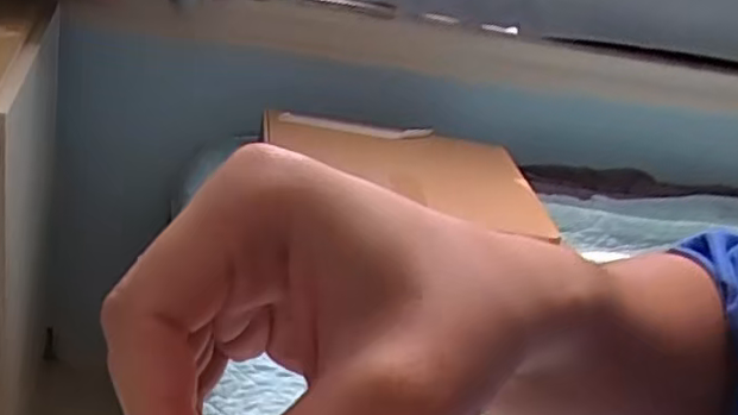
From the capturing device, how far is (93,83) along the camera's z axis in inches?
40.62

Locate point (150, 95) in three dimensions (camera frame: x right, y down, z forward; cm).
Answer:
(-34.1, -17.3, 109.1)

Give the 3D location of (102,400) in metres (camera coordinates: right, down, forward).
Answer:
(-0.515, 0.372, 1.304)

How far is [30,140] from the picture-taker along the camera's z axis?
0.66m

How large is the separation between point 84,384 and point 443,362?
132.0cm

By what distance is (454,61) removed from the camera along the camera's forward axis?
123.7 centimetres

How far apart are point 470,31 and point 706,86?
449 mm

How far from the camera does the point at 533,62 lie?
50.48 inches

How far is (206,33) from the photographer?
3.442 ft

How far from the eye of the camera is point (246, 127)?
1.23 meters

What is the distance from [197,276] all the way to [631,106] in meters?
1.33

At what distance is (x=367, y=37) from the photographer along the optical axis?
45.71 inches

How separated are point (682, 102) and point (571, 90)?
20.0cm

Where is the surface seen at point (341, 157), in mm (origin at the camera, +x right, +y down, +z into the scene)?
(-49, -70, 1077)

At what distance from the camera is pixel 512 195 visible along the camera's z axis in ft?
3.68

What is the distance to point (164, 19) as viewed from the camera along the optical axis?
3.246 ft
